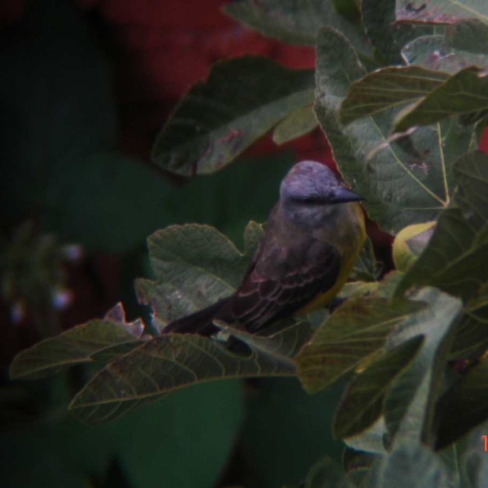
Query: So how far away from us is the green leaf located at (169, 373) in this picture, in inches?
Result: 15.5
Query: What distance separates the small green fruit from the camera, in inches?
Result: 15.6
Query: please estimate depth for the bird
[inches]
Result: 23.5
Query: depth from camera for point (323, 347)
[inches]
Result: 14.4
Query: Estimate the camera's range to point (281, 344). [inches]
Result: 15.8
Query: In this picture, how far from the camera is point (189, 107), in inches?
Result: 19.8
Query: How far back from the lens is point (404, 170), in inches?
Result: 17.7
